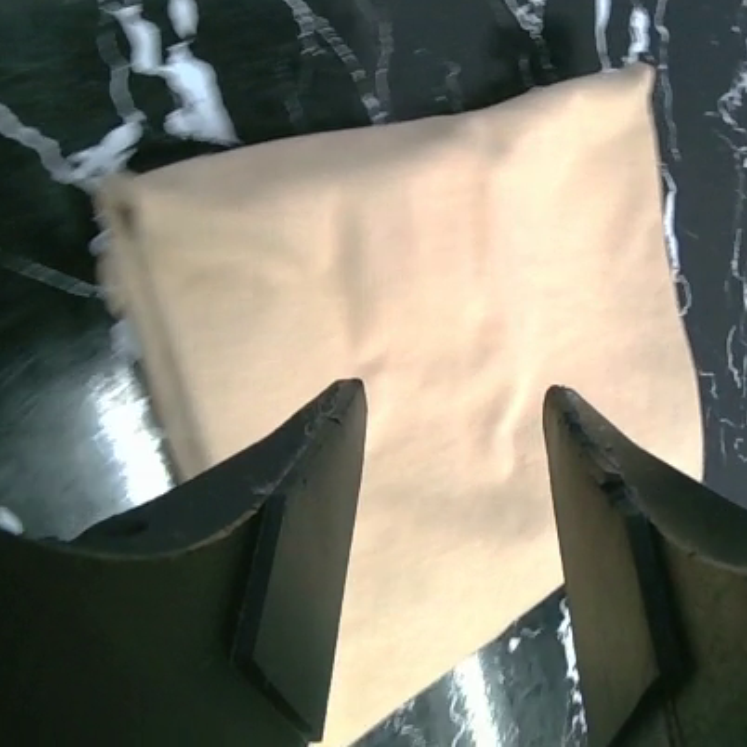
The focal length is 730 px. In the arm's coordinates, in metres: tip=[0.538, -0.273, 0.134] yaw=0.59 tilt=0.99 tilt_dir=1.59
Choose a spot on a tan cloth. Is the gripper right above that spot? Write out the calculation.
Tan cloth: at (467, 262)
Spot straight below the gripper: (268, 349)
Error right in the image: about 0.073 m
Error up in the image: about 0.026 m
Image right, in the arm's axes = (cos(yaw), sin(yaw)) = (cos(0.59), sin(0.59)) = (0.831, 0.556)
Image up, in the arm's axes = (-sin(yaw), cos(yaw)) = (-0.556, 0.831)
Move = error right * image right + error up * image up = 0.073 * (0.831, 0.556) + 0.026 * (-0.556, 0.831) = (0.046, 0.062) m
Goal = tip + move = (0.538, -0.273) + (0.046, 0.062) = (0.584, -0.211) m
Distance to move = sqrt(0.046^2 + 0.062^2) = 0.077 m
Lined up (within 0.02 m)? 0.077 >= 0.02, so no
